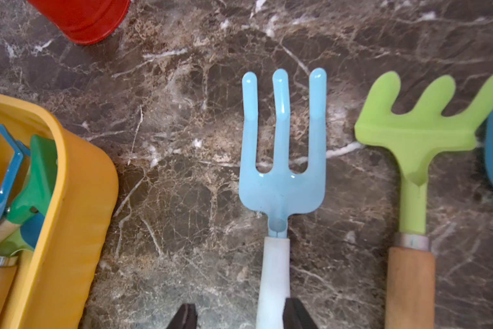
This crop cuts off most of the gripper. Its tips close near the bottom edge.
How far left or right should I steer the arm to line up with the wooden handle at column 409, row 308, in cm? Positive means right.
+9.7
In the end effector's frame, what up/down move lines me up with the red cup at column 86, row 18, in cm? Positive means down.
-13.5
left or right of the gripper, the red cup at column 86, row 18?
left
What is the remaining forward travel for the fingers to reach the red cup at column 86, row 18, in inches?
7.8
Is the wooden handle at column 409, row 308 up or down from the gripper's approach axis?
down
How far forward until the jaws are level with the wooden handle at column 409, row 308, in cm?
2.4
